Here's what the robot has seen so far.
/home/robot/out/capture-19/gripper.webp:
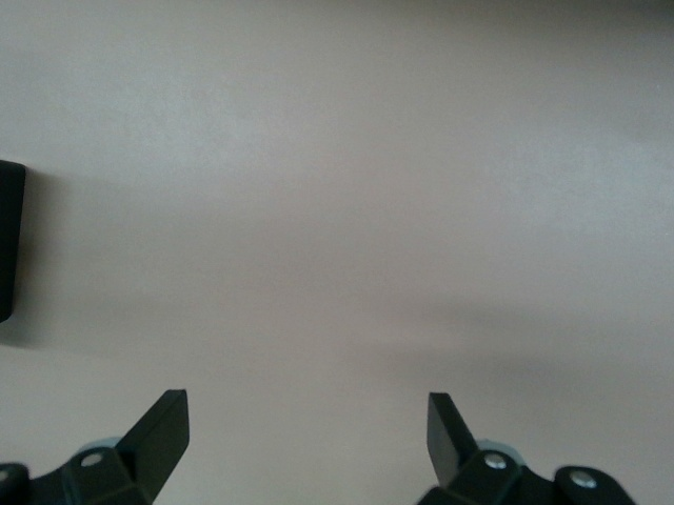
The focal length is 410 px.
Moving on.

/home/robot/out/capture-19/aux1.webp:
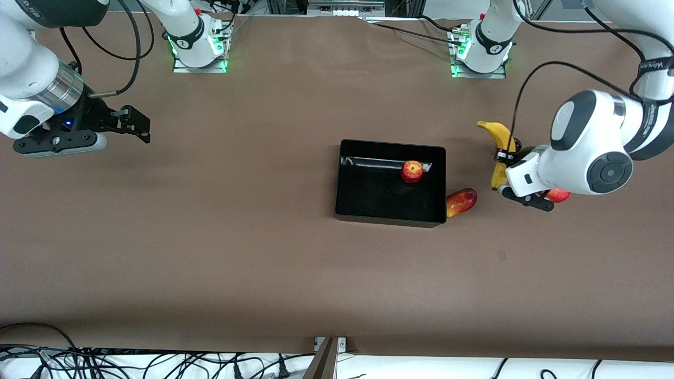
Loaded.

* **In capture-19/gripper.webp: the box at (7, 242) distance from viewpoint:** 21.2 in
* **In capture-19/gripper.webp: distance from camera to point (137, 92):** 20.8 in
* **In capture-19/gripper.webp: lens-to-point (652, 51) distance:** 20.1 in
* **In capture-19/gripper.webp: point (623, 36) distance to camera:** 20.0 in
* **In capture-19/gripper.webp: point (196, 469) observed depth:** 23.4 in
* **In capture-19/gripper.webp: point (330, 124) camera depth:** 20.8 in
